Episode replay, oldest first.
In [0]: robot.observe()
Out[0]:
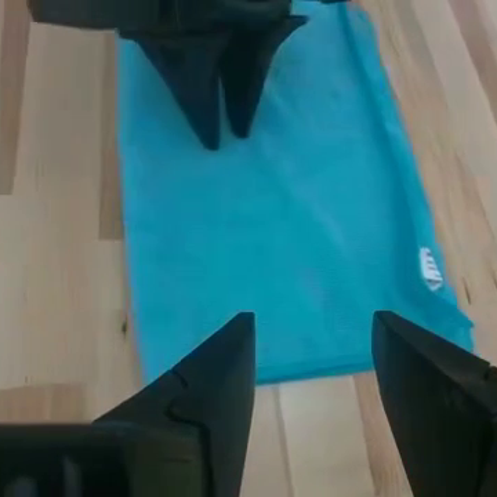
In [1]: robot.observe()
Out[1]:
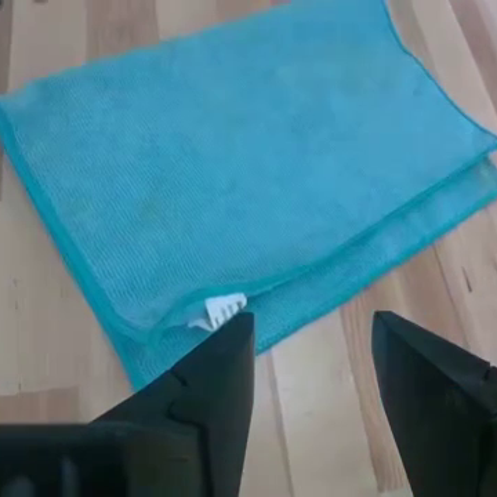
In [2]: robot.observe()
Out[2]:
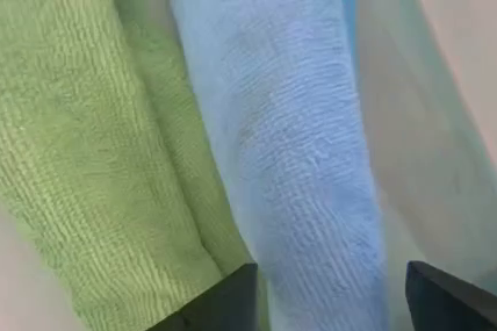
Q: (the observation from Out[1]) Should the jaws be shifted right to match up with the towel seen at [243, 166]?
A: no
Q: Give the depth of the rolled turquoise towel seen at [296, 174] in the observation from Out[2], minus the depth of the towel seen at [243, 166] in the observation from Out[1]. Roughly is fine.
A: -17cm
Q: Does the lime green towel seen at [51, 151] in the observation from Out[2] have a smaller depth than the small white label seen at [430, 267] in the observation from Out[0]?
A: yes
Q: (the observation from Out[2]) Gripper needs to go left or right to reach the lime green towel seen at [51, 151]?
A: left
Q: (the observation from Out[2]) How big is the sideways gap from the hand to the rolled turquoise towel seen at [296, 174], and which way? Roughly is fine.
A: 1cm left
